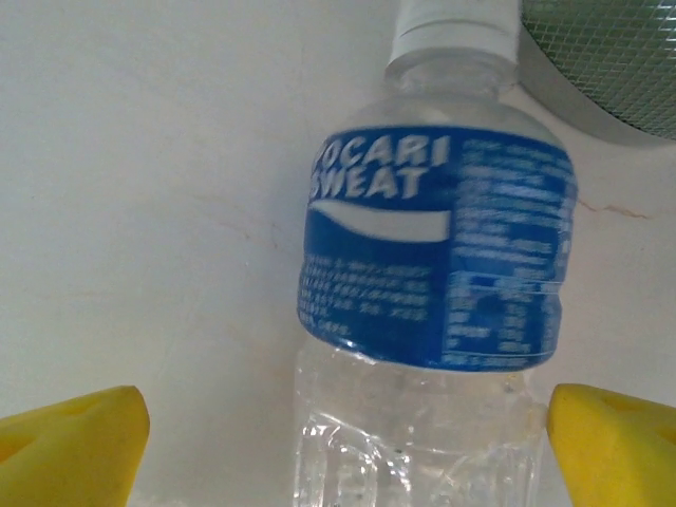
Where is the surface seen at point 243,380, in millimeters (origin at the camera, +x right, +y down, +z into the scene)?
(-29, 38, 124)

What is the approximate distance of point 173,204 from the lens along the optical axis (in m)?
0.115

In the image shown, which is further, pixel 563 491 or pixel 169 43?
pixel 563 491

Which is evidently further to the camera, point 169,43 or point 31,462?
point 169,43

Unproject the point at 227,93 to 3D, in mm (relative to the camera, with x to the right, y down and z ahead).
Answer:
(-31, -45, 117)

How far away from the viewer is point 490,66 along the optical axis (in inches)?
3.61

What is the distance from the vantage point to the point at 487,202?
75 millimetres

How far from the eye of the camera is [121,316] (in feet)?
0.369

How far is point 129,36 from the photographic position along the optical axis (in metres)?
0.108

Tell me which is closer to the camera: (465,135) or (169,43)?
(465,135)

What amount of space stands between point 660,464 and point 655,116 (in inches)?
4.93

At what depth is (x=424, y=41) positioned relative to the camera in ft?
0.288

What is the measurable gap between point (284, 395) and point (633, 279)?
0.152 meters

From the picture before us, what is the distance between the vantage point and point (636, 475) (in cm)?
6.7

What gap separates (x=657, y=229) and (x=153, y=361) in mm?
202

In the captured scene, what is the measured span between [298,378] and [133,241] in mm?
63

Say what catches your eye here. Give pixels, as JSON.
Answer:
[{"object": "clear plastic bottle", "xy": [438, 254]}]

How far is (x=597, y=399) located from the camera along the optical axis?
8.0cm
